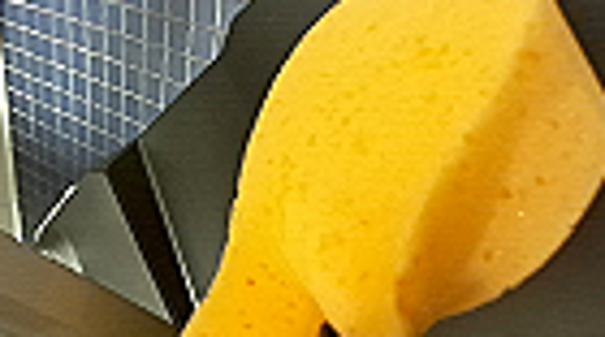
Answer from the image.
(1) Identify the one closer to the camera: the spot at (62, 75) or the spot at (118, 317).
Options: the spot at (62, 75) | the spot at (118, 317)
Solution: the spot at (118, 317)
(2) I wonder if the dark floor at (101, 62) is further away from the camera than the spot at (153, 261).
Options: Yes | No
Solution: Yes
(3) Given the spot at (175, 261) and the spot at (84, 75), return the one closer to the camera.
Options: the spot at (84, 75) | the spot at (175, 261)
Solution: the spot at (175, 261)
